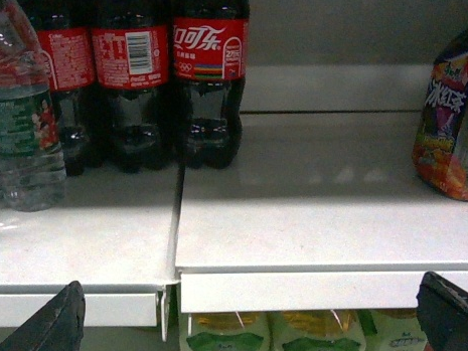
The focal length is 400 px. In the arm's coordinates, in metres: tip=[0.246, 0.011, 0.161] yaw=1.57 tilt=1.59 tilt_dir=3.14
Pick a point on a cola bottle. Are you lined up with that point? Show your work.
Cola bottle: pixel (210, 5)
Going straight down, the gripper lands: below the image
Offset right in the image ~ -0.015 m
Offset up in the image ~ 0.357 m
Image right, in the arm's axes = (cos(yaw), sin(yaw)) = (cos(1.57), sin(1.57)) = (0.001, 1.000)
Image up, in the arm's axes = (-sin(yaw), cos(yaw)) = (-1.000, 0.001)
Move = offset right * image right + offset up * image up = -0.015 * (0.001, 1.000) + 0.357 * (-1.000, 0.001) = (-0.357, -0.015) m
New position = tip + move = (0.246, 0.011) + (-0.357, -0.015) = (-0.111, -0.004) m
Length of the move = sqrt((-0.357)**2 + (-0.015)**2) = 0.357 m
Lined up (within 0.02 m)? 0.357 >= 0.02, so no
